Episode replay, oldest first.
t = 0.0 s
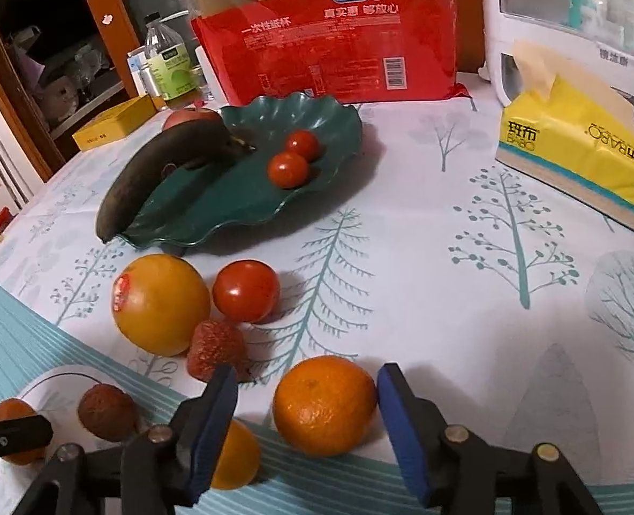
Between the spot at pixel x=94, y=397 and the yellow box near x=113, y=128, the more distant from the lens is the yellow box near x=113, y=128.
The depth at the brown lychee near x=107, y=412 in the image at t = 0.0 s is 0.12 m.
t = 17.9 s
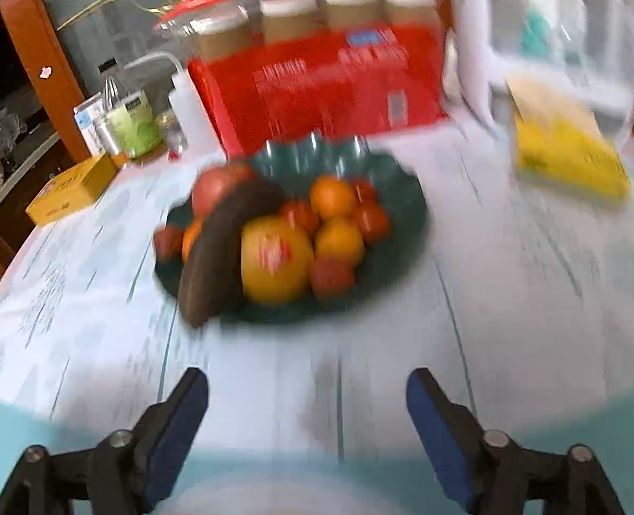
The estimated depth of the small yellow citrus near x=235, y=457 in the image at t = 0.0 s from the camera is 0.10 m.
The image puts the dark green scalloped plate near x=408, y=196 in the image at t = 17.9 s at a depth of 0.27 m.
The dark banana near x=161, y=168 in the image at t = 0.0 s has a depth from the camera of 0.23 m.
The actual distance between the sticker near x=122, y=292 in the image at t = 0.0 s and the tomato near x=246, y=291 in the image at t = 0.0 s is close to 0.06 m.
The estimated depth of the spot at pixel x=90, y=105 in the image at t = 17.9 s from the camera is 0.46 m.
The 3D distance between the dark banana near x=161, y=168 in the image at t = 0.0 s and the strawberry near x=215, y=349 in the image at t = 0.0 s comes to 0.16 m.
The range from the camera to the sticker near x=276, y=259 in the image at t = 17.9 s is 0.20 m.
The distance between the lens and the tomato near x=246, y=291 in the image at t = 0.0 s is 0.16 m.
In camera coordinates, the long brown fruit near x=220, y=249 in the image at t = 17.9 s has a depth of 0.21 m.
